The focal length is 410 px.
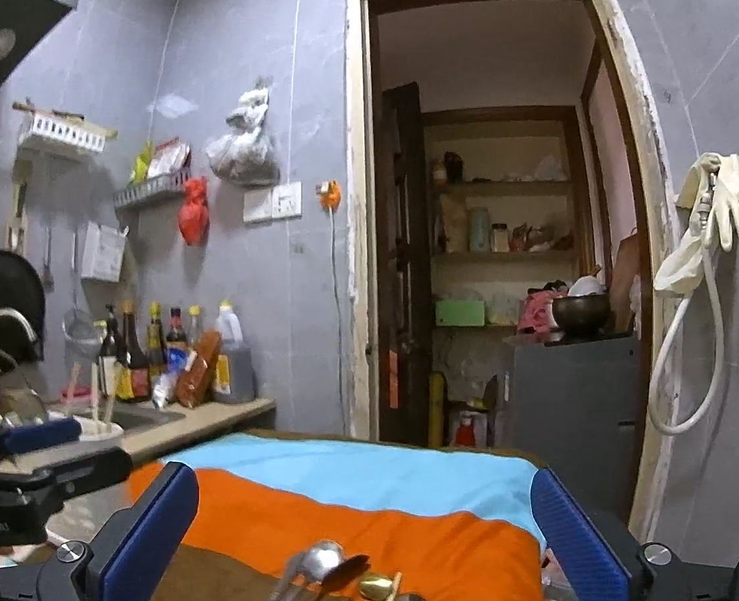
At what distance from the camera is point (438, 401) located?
6.080ft

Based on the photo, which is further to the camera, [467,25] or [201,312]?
[467,25]

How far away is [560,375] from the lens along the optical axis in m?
1.106

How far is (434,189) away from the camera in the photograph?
7.103 feet

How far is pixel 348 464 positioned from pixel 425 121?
2110 mm

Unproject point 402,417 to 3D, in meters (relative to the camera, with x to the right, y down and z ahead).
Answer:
(0.135, 0.473, 1.601)

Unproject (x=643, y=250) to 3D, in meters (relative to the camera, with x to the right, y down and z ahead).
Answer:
(0.653, -0.138, 0.810)

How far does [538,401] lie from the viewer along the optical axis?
1122mm

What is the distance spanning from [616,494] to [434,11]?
6.834 feet

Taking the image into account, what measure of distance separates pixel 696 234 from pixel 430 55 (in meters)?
1.829

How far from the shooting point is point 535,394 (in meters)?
1.127

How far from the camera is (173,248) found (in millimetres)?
1120

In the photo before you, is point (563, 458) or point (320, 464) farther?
point (563, 458)

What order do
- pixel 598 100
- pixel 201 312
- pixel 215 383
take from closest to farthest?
pixel 215 383 < pixel 201 312 < pixel 598 100

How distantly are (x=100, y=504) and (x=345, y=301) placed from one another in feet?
2.410

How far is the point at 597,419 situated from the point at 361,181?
964 millimetres

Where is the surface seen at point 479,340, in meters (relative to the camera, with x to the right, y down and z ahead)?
(0.571, 0.199, 2.065)

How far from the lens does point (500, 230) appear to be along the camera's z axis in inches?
82.61

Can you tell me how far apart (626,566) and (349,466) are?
0.481 metres

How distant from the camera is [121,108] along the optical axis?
42.06 inches

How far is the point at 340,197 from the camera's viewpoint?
950 millimetres

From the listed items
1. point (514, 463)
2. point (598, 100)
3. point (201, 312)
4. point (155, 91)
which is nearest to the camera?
point (514, 463)

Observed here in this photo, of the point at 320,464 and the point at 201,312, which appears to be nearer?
the point at 320,464
